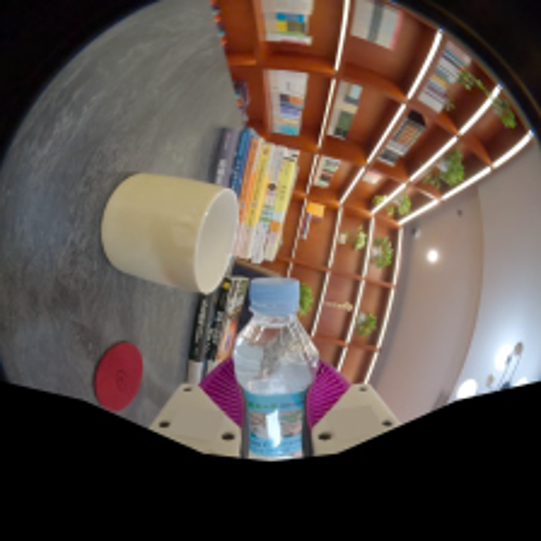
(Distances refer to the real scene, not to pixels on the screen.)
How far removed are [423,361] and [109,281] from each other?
91.49 inches

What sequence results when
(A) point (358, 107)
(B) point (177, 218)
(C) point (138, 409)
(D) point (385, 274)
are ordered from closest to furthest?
(B) point (177, 218)
(C) point (138, 409)
(A) point (358, 107)
(D) point (385, 274)

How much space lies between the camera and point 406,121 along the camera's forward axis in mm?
908

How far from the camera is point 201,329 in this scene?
355 mm

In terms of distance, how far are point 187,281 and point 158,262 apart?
0.073ft

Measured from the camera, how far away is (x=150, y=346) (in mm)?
220

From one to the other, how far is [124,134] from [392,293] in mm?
2655

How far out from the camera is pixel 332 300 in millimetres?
2391

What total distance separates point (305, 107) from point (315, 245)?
62.38 inches

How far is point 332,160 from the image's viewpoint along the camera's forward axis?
1.749 metres

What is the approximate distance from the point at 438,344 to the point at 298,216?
2.167 metres

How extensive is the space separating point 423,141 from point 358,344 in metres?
2.280

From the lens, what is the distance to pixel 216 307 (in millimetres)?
387

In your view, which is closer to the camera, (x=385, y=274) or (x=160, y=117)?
(x=160, y=117)

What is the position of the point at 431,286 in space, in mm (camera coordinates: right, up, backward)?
(1679, -178, -1744)

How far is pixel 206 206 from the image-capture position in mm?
113

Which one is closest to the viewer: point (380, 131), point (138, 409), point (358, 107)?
point (138, 409)

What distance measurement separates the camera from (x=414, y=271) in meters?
2.099

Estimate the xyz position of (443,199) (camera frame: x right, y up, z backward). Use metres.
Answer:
(1.678, 0.686, -1.442)

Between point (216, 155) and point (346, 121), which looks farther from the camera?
point (346, 121)

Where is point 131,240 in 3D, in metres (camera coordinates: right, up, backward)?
(-0.090, 0.019, -0.113)

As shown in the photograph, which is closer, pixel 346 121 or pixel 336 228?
pixel 346 121

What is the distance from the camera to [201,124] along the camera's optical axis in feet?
0.647
